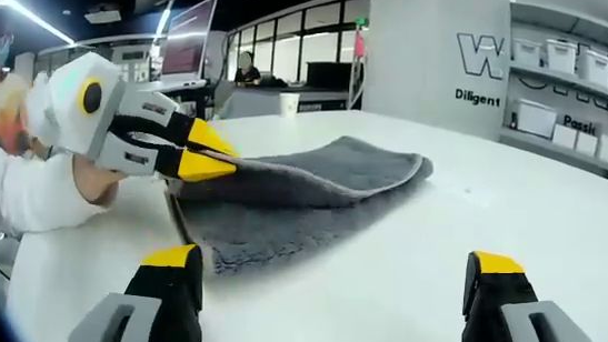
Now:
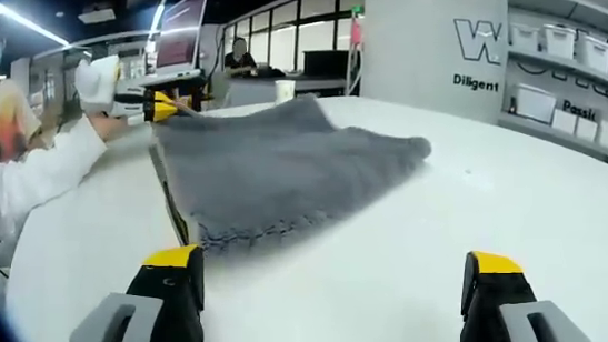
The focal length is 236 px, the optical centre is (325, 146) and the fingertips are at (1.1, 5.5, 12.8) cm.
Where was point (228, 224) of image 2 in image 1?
[240, 247]
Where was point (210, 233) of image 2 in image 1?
[224, 257]
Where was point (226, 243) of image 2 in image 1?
[239, 266]
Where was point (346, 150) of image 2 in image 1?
[349, 166]
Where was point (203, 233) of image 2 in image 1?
[217, 256]
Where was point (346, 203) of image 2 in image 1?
[351, 222]
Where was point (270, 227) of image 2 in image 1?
[281, 249]
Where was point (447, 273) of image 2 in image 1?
[446, 290]
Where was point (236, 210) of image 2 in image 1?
[247, 231]
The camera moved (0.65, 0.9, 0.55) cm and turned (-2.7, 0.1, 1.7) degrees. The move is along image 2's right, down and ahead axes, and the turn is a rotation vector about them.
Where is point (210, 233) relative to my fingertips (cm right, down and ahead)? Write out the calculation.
Match in image 1: (224, 257)
Lens distortion: too large to triangulate
Estimated depth ≈ 14.2 cm
Right of the camera ≈ -8.0 cm
Down from the camera ≈ 6.1 cm
Offset = (right, down, depth) - fingertips = (-8.0, 6.1, 14.2) - (1.1, 5.5, 12.8) = (-9.1, 0.6, 1.4) cm
Would closing now pinch that exact spot? no
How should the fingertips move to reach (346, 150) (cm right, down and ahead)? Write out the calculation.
Match in image 1: (349, 166)
Lens distortion: small
Without the rotation = (349, 166) rotated by (2.7, -0.1, -1.7) degrees = (349, 154)
Shift in y = 154 - 150 = 4 px, too small to triangulate
Estimated depth ≈ 31.5 cm
Right of the camera = (x - centre x) * depth / focal length = (346 - 325) * 31.5 / 236 = 2.8 cm
Down from the camera = (y - centre y) * depth / focal length = (150 - 146) * 31.5 / 236 = 0.5 cm
Offset = (right, down, depth) - fingertips = (2.8, 0.5, 31.5) - (1.1, 5.5, 12.8) = (1.7, -5.0, 18.7) cm
Would closing now pinch that exact spot? no
